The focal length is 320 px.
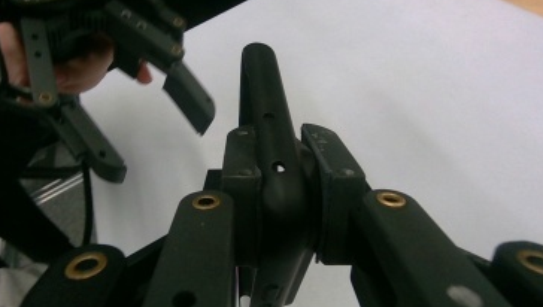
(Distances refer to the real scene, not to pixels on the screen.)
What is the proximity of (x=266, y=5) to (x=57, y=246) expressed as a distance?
50.0 centimetres

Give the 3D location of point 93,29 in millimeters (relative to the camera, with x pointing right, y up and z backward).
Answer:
(-102, 71, -181)

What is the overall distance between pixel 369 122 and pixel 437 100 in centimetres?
6.5

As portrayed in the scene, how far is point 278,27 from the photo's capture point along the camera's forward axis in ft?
1.473

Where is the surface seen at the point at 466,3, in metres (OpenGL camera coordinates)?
(0.220, 0.169, -0.378)

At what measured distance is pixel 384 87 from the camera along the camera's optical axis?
13.22 inches

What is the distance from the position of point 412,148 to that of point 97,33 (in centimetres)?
25.6

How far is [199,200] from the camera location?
0.252 ft

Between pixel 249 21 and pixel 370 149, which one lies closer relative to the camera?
pixel 370 149

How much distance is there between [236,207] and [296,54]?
353 mm

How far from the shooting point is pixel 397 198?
0.078 m

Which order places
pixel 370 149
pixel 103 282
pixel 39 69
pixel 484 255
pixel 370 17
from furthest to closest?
pixel 370 17 > pixel 370 149 > pixel 484 255 > pixel 39 69 > pixel 103 282

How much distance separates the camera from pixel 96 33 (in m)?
0.194

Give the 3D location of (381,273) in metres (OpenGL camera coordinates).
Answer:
(0.022, -0.025, -0.067)

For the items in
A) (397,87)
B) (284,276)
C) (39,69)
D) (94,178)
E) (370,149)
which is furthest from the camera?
(94,178)

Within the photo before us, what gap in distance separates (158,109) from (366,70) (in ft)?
0.832

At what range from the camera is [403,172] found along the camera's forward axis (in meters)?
0.276

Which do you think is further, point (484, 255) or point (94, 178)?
point (94, 178)

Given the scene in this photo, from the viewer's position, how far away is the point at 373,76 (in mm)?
348

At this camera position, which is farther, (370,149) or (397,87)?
(397,87)

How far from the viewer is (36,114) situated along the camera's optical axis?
5.68 inches

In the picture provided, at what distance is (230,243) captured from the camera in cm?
6.3

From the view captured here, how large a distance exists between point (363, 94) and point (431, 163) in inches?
3.95
